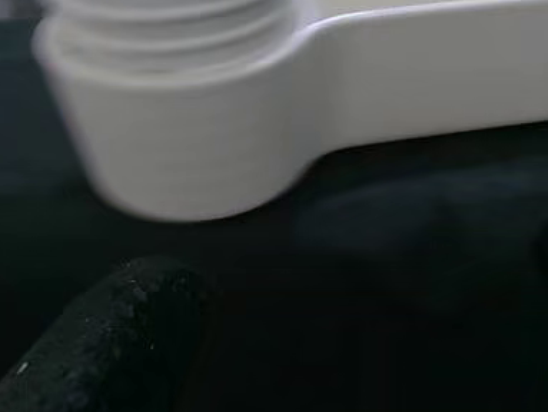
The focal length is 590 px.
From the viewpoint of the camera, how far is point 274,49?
0.146 m

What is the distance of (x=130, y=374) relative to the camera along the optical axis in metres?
0.071

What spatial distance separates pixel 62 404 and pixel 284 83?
0.355ft

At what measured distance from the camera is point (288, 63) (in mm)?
148

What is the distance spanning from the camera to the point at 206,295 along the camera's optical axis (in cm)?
10.0

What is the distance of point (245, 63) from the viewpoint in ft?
0.476

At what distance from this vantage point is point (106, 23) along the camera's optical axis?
14.3 centimetres

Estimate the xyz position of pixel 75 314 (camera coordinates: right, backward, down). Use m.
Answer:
(-0.024, -0.075, 0.013)

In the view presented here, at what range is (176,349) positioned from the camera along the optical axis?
8.7 centimetres

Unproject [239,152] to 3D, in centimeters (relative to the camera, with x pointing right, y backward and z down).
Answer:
(-0.9, -15.8, -1.4)

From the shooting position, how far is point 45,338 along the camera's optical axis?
7.1cm

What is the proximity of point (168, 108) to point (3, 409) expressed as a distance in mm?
95

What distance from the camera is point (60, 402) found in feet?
0.198

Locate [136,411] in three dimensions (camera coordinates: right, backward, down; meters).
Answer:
(-0.017, -0.073, 0.025)

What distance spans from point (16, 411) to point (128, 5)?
4.07 inches
